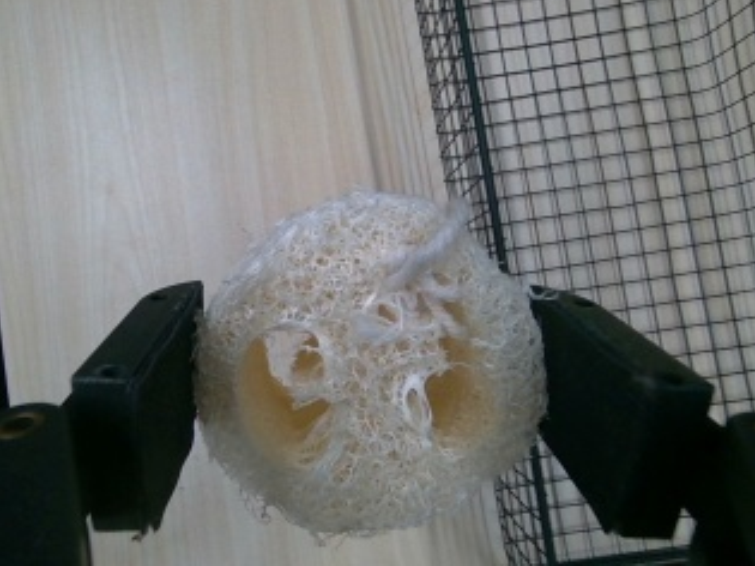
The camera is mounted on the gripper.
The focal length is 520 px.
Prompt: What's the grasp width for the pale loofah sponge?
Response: roughly 2 inches

